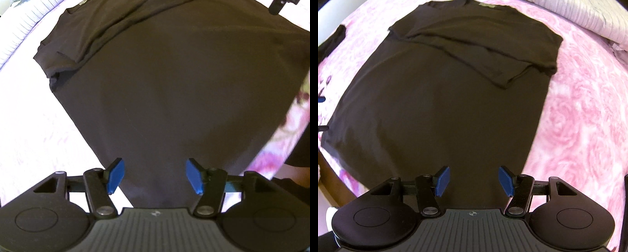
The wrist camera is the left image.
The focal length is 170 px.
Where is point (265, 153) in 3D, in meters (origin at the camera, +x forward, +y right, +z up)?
(0.209, 0.162, -0.041)

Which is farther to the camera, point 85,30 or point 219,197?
point 85,30

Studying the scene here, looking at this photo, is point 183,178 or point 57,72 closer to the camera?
point 183,178

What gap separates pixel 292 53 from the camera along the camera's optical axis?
0.217m

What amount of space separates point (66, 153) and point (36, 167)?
4.39 inches

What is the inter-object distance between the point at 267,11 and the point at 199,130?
1.069ft

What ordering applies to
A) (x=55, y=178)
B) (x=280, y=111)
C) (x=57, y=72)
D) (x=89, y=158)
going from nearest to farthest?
(x=55, y=178) → (x=280, y=111) → (x=89, y=158) → (x=57, y=72)

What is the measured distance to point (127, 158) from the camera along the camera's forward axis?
0.244 metres

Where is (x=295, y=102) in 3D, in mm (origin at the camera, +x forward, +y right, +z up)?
(211, 238, 38)

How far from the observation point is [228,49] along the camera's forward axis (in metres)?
0.251

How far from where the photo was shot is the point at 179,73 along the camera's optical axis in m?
0.261

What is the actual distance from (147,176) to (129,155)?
41 mm

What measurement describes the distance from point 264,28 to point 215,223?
35.6 cm

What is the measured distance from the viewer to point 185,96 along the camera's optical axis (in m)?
0.247

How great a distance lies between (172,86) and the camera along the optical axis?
256 mm

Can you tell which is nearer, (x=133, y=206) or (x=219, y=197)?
(x=219, y=197)

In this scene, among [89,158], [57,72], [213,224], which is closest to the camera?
[213,224]

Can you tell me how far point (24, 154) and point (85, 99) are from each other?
23.1 centimetres

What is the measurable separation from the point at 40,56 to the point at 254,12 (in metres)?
0.554

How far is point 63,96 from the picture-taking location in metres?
0.317

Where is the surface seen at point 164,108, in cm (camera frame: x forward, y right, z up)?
(25.0, 1.4, 2.6)

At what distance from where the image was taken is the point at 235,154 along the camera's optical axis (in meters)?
0.206

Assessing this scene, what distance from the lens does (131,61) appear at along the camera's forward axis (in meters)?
0.291
